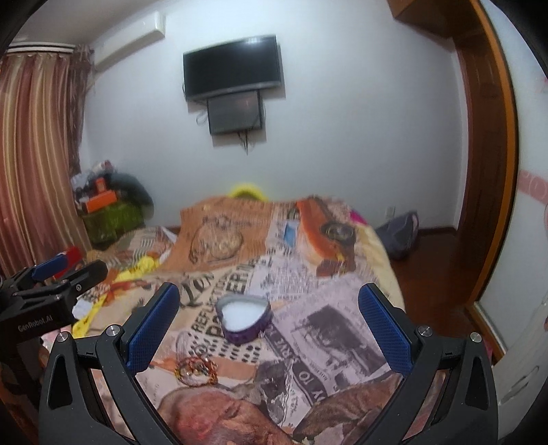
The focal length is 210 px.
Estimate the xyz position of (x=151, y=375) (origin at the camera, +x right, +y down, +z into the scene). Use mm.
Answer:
(-172, 223, 223)

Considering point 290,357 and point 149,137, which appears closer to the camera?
point 290,357

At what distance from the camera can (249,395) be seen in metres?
0.194

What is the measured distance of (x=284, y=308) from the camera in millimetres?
388

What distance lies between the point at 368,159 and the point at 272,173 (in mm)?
756

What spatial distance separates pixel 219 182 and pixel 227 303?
137.3 cm

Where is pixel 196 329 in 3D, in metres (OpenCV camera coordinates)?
(-0.125, 0.184, 0.332)

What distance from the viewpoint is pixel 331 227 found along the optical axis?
2.655 feet

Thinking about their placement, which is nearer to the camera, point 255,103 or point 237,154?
point 255,103

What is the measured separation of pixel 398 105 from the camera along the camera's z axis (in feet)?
4.023

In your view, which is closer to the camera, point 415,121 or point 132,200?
point 415,121

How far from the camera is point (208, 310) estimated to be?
1.259 feet

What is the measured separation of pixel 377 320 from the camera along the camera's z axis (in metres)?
0.088

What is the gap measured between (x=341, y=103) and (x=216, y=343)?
5.280 ft

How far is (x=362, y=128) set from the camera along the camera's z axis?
1356mm

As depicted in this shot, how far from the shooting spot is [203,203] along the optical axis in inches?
36.11

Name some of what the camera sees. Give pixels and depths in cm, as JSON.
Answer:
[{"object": "dark bag", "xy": [399, 236], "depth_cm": 133.1}]

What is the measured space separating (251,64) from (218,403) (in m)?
1.682
